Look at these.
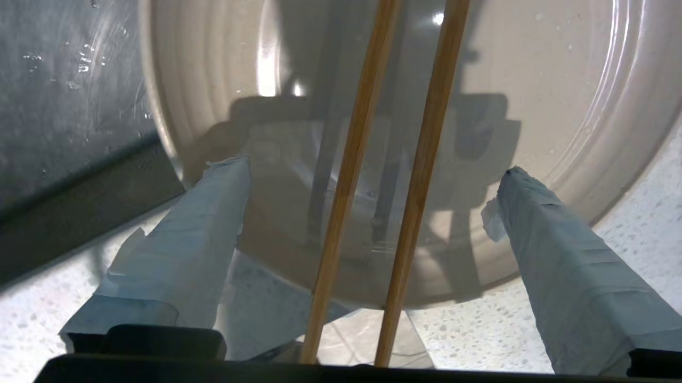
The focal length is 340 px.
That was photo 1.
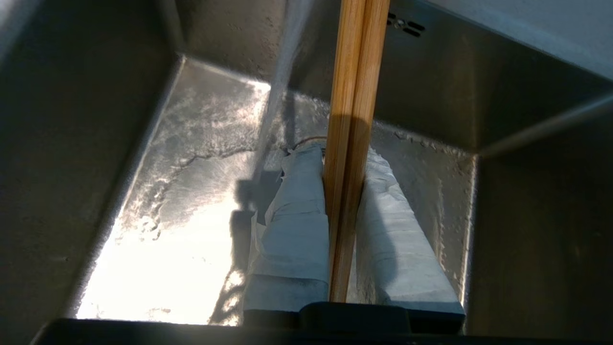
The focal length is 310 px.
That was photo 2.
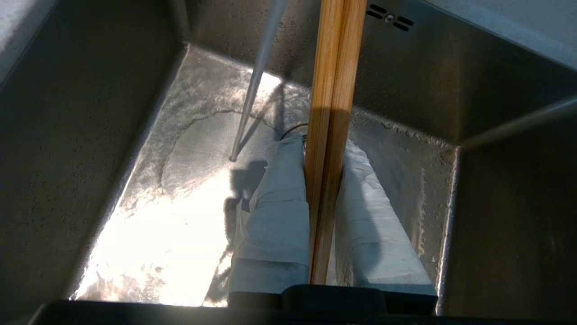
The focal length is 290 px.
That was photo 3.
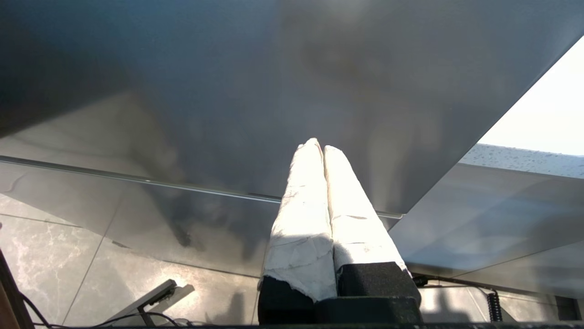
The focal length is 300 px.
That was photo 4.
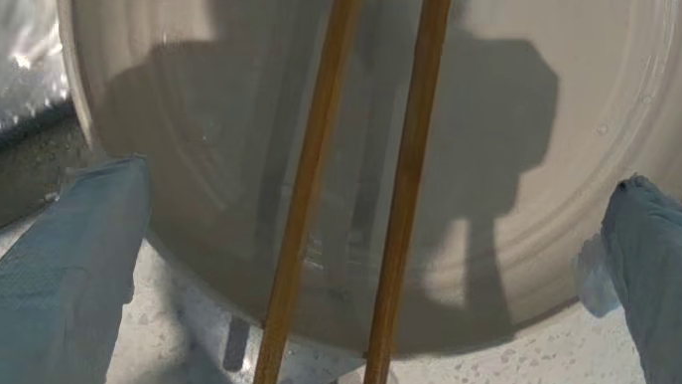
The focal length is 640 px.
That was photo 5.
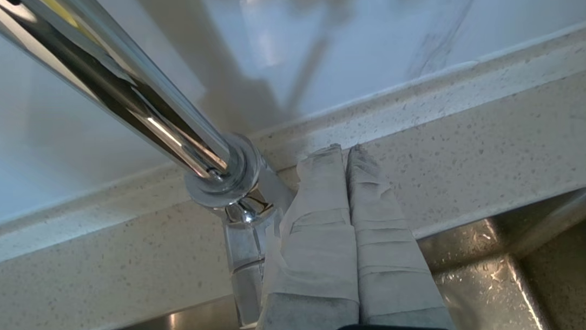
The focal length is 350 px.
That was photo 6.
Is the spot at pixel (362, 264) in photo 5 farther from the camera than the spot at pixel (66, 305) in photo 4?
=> Nope.
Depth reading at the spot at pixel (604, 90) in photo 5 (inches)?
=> 8.2
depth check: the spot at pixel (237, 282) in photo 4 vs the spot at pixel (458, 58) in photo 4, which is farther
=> spot at pixel (237, 282) in photo 4
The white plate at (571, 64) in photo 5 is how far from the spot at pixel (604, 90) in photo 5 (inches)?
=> 0.5
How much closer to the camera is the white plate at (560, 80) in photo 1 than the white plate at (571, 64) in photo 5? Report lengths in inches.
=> 2.4
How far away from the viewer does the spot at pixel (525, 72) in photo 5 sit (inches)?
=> 8.1
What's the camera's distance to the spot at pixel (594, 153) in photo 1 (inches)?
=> 6.0
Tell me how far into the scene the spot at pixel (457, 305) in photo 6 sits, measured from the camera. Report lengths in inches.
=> 17.2
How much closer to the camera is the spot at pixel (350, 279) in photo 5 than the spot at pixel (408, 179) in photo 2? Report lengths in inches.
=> 10.5
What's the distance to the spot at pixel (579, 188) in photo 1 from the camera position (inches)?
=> 6.0
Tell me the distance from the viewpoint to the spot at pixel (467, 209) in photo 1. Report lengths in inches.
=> 6.4
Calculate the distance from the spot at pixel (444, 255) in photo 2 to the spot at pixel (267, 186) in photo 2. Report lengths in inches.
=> 10.8
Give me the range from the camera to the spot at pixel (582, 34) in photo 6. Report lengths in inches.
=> 10.8
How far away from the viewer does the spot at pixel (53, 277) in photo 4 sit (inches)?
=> 41.9
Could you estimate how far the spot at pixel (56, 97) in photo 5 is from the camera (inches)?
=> 14.0
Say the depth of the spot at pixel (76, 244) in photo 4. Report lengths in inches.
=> 44.4
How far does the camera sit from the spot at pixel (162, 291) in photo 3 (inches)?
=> 14.6
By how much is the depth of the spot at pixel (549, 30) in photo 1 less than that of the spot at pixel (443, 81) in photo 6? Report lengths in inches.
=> 5.8
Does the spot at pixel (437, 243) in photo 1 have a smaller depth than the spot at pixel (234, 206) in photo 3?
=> Yep.
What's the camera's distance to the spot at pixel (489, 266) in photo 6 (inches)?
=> 17.3
